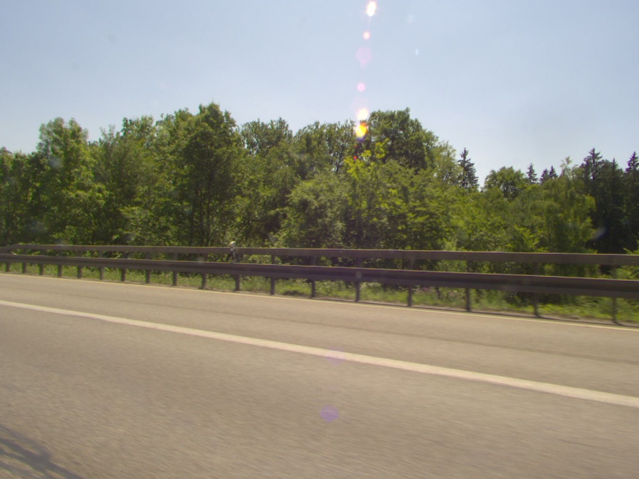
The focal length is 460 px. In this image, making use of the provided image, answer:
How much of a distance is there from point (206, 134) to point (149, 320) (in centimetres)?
1641

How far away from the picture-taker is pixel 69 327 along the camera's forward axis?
7884 millimetres

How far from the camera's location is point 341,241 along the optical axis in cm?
2329

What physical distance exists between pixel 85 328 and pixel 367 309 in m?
5.01

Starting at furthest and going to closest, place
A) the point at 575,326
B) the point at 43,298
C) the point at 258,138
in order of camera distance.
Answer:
the point at 258,138 > the point at 43,298 > the point at 575,326

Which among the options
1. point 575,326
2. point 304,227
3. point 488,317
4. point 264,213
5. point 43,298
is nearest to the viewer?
point 575,326

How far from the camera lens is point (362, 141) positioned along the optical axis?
40.7m

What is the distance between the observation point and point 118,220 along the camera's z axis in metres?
31.2

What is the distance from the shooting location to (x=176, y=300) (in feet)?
35.7

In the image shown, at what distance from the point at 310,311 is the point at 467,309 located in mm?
3276

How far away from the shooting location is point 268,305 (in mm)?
10084

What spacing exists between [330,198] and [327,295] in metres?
7.73

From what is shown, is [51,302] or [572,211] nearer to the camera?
[51,302]

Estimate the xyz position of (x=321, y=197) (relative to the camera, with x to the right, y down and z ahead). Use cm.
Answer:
(13, -174, 2009)

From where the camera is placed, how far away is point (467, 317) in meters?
8.39

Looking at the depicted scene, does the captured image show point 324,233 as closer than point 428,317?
No

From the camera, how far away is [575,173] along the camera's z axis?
3132 cm

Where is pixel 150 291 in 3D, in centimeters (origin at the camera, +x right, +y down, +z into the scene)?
(-456, 134, 1290)

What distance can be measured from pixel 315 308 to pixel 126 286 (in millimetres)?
7156

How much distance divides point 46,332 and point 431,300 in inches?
304

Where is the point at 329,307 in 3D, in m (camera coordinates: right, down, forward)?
(0.23, 1.37, 9.81)

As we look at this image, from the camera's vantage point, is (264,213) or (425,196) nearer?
(425,196)

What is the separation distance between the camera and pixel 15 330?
763cm
